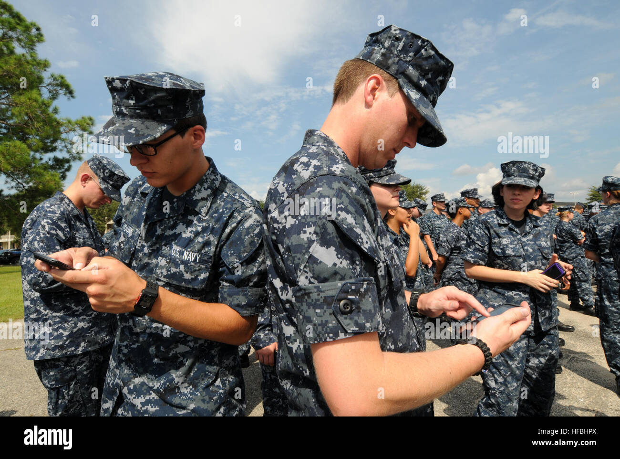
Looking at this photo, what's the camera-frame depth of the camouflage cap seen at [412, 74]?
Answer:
roughly 65.1 cm
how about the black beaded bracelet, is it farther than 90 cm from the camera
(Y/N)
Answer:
N
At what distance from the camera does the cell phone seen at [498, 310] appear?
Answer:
roughly 71.3 cm
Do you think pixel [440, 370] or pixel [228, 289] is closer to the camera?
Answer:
pixel [440, 370]
